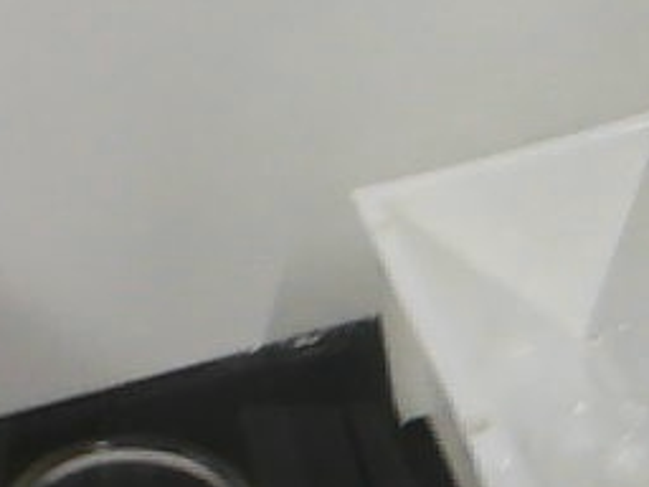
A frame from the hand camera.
**Question:** Measured from the camera, is the spot at (285, 437) farther than the spot at (148, 259)? Reply YES or NO.
**Answer:** NO

**Question:** Measured from the camera, is the spot at (204, 483) farther than the spot at (107, 176)? Reply YES or NO.
**Answer:** NO

**Question:** Measured from the camera, is the spot at (280, 232) farther than the spot at (500, 480)? Reply YES or NO.
**Answer:** YES

**Question:** How far off is the spot at (318, 457) from whoever took this picture, in millimetres?
**Answer:** 117

**Question:** Straight-line distance, the spot at (107, 176) to the spot at (148, 259), in millimetres?
**Answer:** 55

